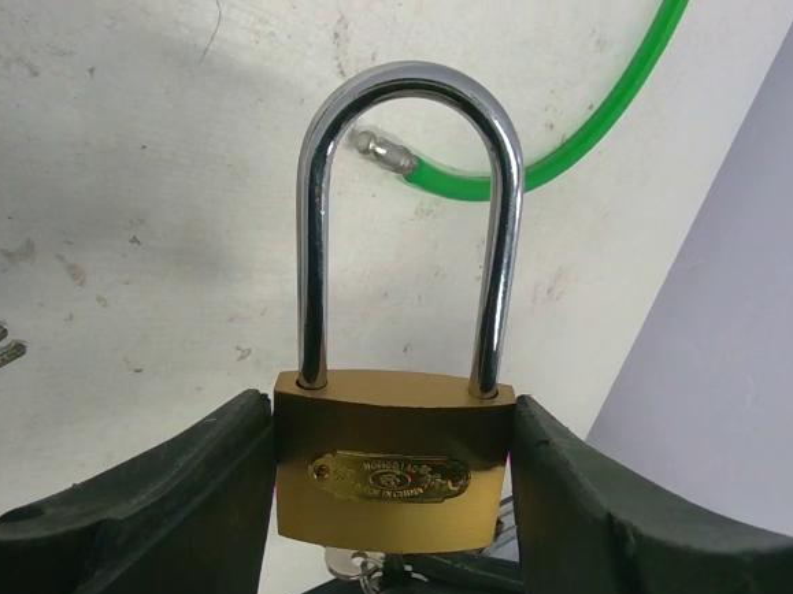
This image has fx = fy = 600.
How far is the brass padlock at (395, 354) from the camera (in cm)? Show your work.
Real size ≈ 11.5 cm
Edge pixels: (387, 552), (408, 64)
Size in the image = √((408 - 387)² + (552 - 64)²) = 488 px
Distance from the camera = focal length · real size / size in the image = 600 · 11.5 / 488 = 14.1 cm
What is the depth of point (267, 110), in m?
0.204
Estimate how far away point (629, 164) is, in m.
0.436
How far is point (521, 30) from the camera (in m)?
0.280
